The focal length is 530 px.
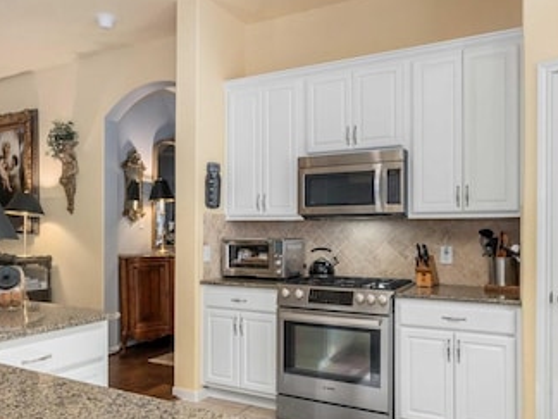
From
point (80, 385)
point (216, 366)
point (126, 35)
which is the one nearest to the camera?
point (80, 385)

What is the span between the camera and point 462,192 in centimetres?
329

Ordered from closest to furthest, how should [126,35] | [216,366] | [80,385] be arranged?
[80,385]
[216,366]
[126,35]

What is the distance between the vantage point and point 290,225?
4282 millimetres

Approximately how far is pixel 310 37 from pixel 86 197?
8.99 feet

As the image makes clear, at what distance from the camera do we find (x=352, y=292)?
128 inches

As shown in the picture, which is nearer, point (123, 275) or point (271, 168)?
point (271, 168)

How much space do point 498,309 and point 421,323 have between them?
0.43m

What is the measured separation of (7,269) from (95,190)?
293 centimetres

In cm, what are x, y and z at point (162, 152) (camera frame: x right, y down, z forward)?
(-144, -70, 654)

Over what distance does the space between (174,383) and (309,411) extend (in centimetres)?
123

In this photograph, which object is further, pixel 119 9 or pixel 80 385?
pixel 119 9

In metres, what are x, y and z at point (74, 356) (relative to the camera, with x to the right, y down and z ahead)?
(-0.85, 0.61, 2.17)

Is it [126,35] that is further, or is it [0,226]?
[126,35]

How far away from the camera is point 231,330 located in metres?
3.80

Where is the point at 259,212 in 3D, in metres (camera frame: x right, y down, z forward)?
(-0.15, 0.03, 4.00)

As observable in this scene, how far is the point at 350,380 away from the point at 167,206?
3905mm

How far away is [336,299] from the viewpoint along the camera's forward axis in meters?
3.30

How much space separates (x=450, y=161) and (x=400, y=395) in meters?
1.46

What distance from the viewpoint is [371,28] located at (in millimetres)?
4081

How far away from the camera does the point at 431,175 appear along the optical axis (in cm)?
340

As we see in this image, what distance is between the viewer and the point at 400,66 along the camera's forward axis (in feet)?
11.5

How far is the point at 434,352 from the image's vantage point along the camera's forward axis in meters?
3.09
